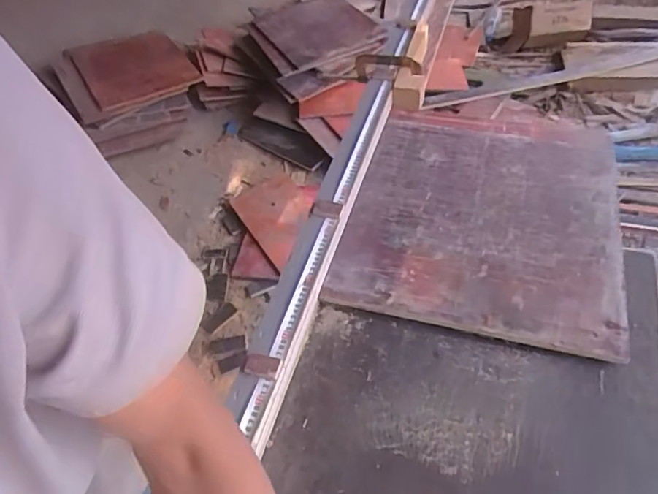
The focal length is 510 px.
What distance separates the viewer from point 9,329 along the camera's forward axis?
0.19 m

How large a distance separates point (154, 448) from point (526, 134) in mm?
938

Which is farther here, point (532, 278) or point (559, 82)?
point (559, 82)

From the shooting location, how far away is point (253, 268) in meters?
1.78

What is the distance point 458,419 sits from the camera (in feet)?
2.28

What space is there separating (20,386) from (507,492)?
0.60 metres

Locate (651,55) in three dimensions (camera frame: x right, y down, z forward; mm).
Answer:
(1358, -809, 2143)

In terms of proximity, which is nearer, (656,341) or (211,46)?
(656,341)

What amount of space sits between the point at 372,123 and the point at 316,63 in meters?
1.15

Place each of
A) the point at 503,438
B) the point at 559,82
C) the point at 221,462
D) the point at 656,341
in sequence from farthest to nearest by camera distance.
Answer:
the point at 559,82, the point at 656,341, the point at 503,438, the point at 221,462

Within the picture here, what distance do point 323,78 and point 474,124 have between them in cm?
108.9

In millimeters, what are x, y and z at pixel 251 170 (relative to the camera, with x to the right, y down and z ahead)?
(-318, -313, 2085)

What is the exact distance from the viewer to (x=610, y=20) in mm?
2440

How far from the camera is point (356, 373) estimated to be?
0.75 meters

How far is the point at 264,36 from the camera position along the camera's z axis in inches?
87.05

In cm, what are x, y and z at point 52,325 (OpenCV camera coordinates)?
(-11.7, 3.3, 21.5)

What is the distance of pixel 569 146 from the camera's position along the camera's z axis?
99.6cm

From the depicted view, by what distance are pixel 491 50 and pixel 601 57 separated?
1.532ft

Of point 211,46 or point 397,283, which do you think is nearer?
point 397,283

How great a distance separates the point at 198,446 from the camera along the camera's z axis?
32.7cm

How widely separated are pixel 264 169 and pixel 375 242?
1.28 metres

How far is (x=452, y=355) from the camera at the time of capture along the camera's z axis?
74.9 cm

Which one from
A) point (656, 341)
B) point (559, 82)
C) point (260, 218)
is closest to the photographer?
point (656, 341)
